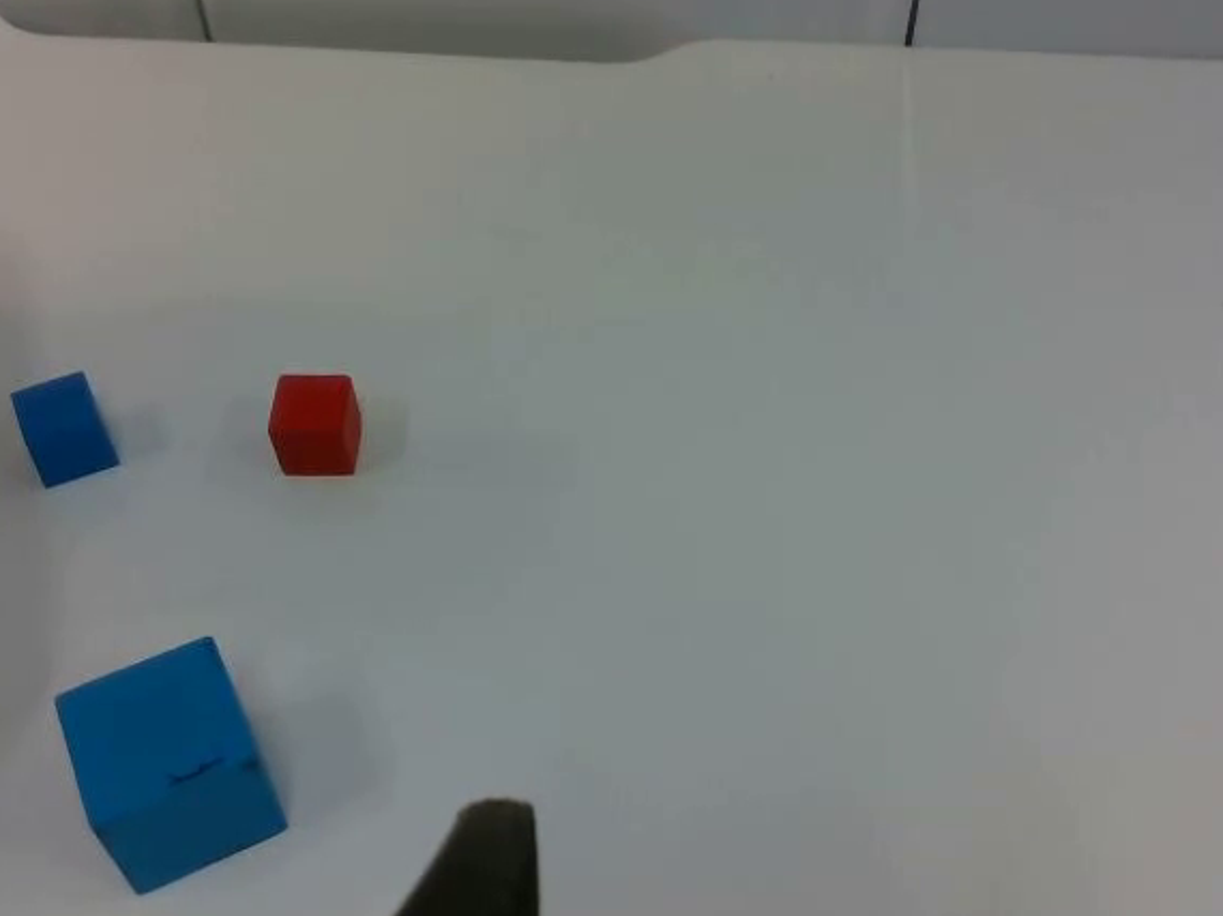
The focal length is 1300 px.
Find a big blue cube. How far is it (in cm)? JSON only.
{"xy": [168, 764], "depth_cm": 38.4}
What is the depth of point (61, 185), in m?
0.65
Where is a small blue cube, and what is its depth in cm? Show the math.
Position in the image: (67, 427)
Opposite edges: (48, 380), (81, 479)
Apparent size = √((81 − 48)² + (479 − 380)²) = 104 px
Actual size ≈ 4.1 cm
Distance = focal length × actual size ÷ apparent size = 1300 × 4.1 ÷ 104 = 51.2 cm
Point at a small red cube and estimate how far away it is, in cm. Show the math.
Position in the image: (312, 423)
Opposite edges: (315, 374), (315, 475)
Apparent size = 475 − 374 = 101 px
Actual size ≈ 4.0 cm
Distance = focal length × actual size ÷ apparent size = 1300 × 4.0 ÷ 101 = 51.5 cm
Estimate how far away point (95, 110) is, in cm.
69.5
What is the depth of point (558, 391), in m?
0.55
